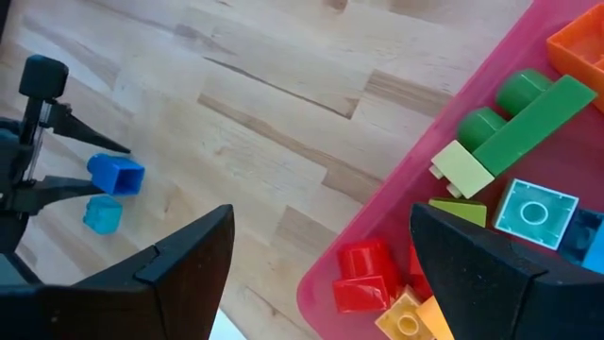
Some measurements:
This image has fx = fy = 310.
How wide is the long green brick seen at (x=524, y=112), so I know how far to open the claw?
Around 0.019 m
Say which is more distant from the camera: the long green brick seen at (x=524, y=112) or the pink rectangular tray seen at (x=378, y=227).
The pink rectangular tray
